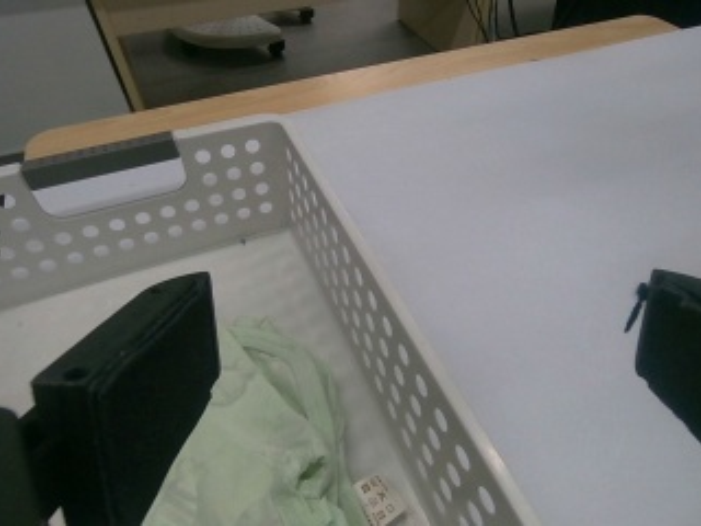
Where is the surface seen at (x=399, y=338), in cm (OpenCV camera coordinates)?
(2.0, 3.0, 19.0)

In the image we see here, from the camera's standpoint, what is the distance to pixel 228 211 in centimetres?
31.2

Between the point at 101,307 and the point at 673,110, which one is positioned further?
the point at 673,110

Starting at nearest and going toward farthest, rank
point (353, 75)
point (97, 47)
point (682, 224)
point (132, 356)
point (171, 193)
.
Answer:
1. point (132, 356)
2. point (171, 193)
3. point (682, 224)
4. point (353, 75)
5. point (97, 47)

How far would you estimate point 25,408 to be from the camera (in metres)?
0.250

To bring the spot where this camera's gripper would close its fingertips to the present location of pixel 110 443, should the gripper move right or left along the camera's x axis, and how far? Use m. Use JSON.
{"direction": "left", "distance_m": 0.046}

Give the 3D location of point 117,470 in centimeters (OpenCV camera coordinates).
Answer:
(-3.0, 2.7, 6.2)

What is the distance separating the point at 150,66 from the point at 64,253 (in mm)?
1748

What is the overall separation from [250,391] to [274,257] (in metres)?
0.103

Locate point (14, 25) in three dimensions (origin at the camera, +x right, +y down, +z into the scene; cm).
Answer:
(-77.1, -54.6, 112.6)

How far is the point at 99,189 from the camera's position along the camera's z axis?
371 millimetres

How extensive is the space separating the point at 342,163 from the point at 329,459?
252 millimetres

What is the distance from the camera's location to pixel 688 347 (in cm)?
7.6

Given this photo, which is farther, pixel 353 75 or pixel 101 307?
pixel 353 75

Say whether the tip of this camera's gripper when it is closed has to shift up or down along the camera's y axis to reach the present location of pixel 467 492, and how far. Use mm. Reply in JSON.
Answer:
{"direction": "down", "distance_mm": 73}

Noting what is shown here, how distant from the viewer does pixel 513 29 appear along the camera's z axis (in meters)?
1.748

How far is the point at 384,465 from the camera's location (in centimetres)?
22.6

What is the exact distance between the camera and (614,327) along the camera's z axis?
0.906 feet

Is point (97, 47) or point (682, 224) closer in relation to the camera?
point (682, 224)

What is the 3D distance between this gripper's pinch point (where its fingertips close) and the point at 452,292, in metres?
0.191

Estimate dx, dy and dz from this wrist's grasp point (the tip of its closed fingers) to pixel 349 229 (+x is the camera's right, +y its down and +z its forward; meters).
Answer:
(-0.016, -0.023, 0.106)

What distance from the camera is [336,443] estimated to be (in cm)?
21.5

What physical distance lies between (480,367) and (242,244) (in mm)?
175

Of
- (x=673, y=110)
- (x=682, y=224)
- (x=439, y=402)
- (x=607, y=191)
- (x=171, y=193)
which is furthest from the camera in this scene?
(x=673, y=110)

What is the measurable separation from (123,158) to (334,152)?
17.6 cm

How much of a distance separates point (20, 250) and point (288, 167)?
0.158 m

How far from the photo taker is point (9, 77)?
1190 millimetres
